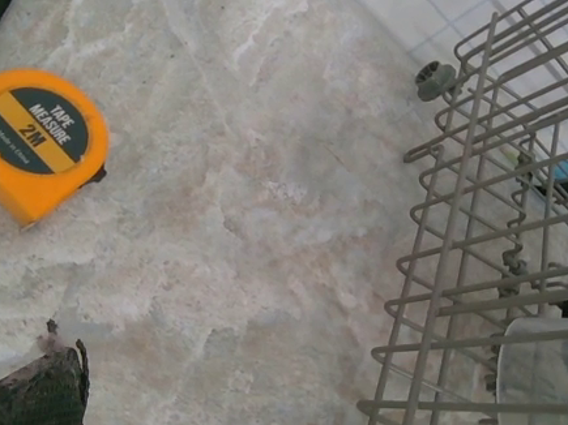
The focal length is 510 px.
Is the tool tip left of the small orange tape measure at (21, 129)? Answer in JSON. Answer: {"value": false}
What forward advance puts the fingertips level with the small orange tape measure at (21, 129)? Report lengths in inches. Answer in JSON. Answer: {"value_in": 5.3}
